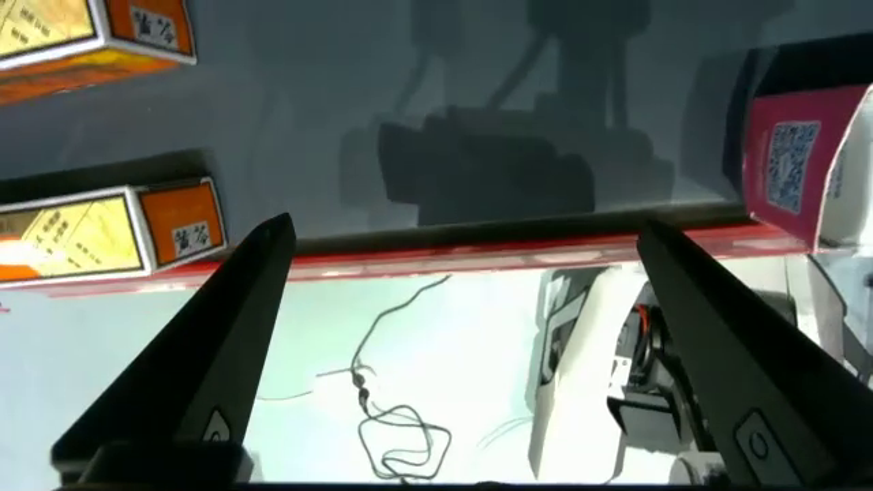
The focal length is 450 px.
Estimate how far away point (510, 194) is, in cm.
18.6
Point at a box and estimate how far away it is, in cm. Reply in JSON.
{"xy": [116, 232], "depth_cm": 17.7}
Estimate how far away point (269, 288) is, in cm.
11.2
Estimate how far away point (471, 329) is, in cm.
113.7
